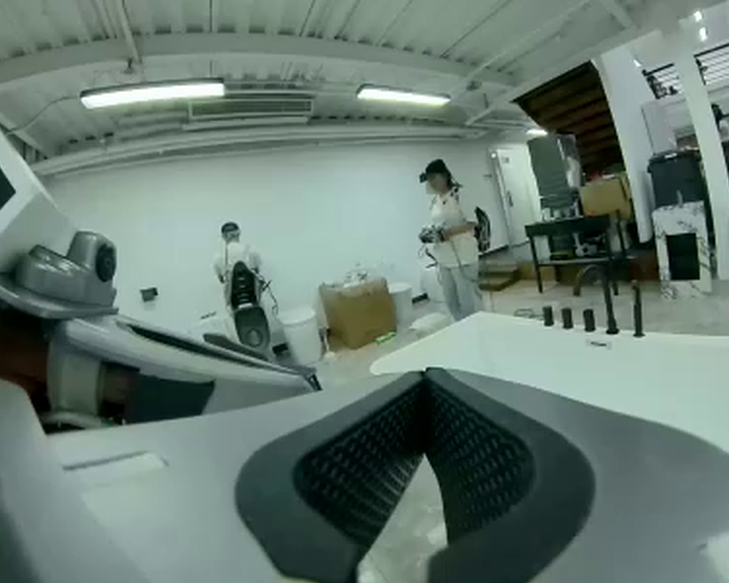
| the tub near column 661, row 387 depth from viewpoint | 0.68 m. |
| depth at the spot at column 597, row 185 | 2.44 m. |
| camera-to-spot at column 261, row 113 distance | 2.62 m. |
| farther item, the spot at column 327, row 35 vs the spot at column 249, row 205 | The spot at column 249, row 205. |
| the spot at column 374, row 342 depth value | 3.24 m. |
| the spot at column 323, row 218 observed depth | 3.82 m. |
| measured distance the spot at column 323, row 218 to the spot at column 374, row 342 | 1.74 m. |
